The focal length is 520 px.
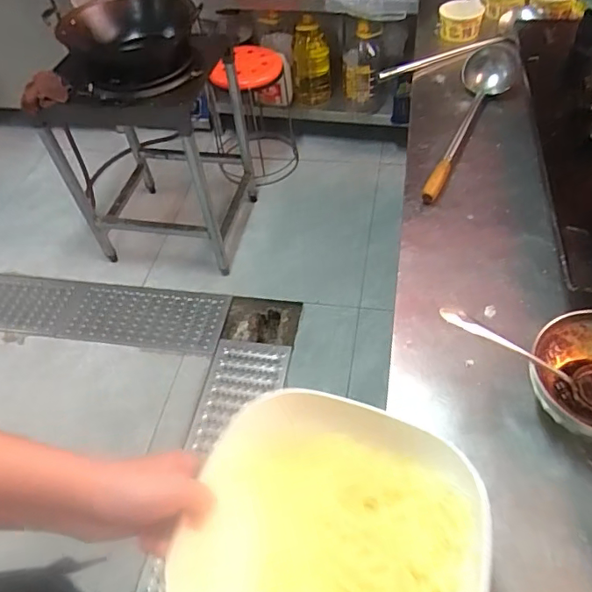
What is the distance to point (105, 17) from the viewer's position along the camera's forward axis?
162.3cm

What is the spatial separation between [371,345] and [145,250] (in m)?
0.955

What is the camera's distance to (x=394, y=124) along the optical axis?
230.5 centimetres

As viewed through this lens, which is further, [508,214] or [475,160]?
[475,160]

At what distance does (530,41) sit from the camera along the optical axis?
1.087 metres

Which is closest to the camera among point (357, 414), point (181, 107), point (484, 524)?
point (484, 524)

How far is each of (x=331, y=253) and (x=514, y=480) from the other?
1461 millimetres

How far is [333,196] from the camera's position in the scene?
7.292 feet

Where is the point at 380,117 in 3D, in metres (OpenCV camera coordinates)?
(0.369, -0.783, 2.300)

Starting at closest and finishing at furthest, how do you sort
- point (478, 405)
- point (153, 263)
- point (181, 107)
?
point (478, 405), point (181, 107), point (153, 263)

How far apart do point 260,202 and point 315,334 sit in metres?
0.727

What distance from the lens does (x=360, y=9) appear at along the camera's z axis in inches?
76.59

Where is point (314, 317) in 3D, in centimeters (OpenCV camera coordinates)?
(6.5, 7.7, 182.6)

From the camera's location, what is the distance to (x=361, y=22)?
78.57 inches

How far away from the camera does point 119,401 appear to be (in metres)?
1.692

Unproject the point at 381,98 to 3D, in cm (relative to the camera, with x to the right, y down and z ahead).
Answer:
(36.5, -84.7, 225.5)

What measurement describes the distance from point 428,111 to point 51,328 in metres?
1.499

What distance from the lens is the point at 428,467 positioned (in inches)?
19.61

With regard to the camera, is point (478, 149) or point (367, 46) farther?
point (367, 46)

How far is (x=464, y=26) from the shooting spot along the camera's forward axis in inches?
50.58

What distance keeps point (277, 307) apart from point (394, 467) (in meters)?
1.383

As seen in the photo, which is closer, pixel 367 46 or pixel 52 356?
pixel 52 356

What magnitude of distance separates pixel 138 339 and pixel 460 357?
4.485ft
